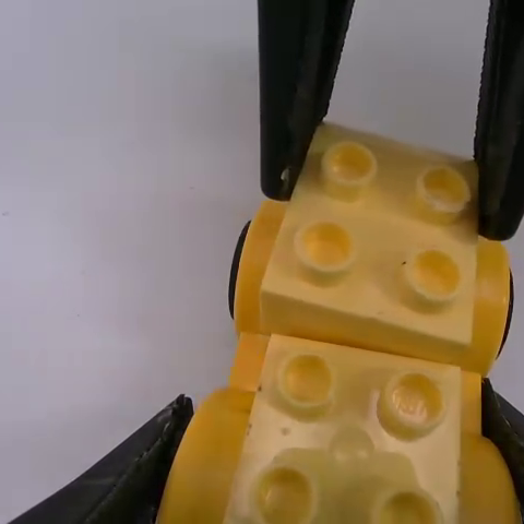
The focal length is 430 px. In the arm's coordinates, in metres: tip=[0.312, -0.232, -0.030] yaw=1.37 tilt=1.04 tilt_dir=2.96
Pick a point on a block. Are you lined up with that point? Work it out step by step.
Block: pixel (354, 430)
Where the gripper would land if lowered straight down: (320, 420)
Gap right in the picture: about 0.006 m
Gap up in the picture: about -0.010 m
Picture right, in the arm's axes = (cos(yaw), sin(yaw)) = (cos(1.37), sin(1.37)) = (0.199, 0.980)
Picture up, in the arm's axes = (-sin(yaw), cos(yaw)) = (-0.980, 0.199)
Move = gap right * picture right + gap up * picture up = 0.006 * (0.199, 0.980) + (-0.010) * (-0.980, 0.199) = (0.011, 0.004) m
Goal = tip + move = (0.312, -0.232) + (0.011, 0.004) = (0.323, -0.228) m
Length of the move = sqrt(0.011^2 + 0.004^2) = 0.012 m
Lined up (within 0.02 m)? 0.012 < 0.02, so yes
